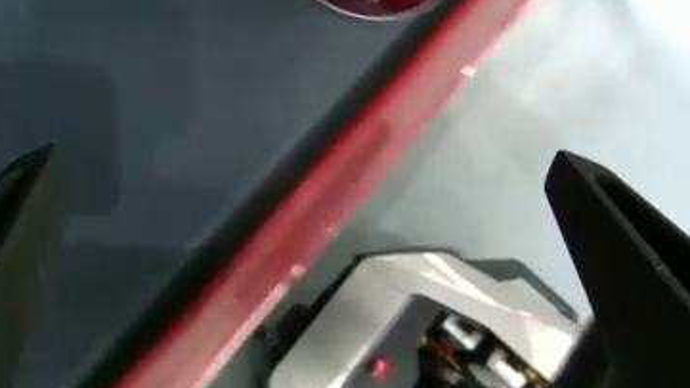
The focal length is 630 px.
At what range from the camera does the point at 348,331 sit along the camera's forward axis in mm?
942

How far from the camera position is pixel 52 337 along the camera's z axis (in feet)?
0.523

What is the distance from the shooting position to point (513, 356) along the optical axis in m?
1.129

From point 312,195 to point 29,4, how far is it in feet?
0.338

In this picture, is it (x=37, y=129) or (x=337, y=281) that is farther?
(x=337, y=281)

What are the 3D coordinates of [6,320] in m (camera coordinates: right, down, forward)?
(-0.052, 0.020, 0.091)

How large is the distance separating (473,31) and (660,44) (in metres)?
1.510

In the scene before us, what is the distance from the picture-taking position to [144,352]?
168 millimetres

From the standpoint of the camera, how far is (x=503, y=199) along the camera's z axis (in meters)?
1.340

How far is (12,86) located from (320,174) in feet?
0.310

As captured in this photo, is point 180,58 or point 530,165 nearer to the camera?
point 180,58

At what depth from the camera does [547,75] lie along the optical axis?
1429 millimetres

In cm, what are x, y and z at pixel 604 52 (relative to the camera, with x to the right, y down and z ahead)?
(57.5, -31.7, 149.7)

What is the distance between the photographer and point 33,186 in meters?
0.103

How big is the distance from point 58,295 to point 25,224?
7.2 centimetres

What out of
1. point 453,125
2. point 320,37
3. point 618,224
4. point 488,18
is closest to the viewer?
point 618,224

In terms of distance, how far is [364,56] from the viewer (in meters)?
0.206

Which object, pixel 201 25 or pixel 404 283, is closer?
pixel 201 25

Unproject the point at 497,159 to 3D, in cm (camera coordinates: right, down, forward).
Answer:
(30.8, -7.0, 135.0)

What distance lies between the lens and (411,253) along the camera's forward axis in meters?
1.005

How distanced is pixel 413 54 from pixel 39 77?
0.120m

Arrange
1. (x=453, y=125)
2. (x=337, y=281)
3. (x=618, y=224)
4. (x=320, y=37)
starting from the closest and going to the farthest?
1. (x=618, y=224)
2. (x=320, y=37)
3. (x=337, y=281)
4. (x=453, y=125)

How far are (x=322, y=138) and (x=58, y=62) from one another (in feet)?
0.272
